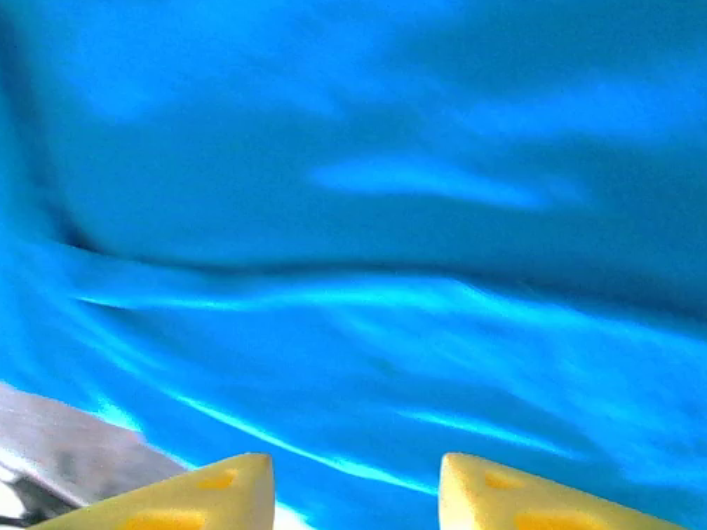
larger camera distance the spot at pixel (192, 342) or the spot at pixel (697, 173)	The spot at pixel (192, 342)
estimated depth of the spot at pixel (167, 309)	7.9 inches
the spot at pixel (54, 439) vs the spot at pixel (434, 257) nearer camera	The spot at pixel (434, 257)
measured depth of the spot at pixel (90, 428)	12.8 inches
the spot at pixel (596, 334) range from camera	4.8 inches
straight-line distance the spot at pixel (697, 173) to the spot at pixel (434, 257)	2.4 inches
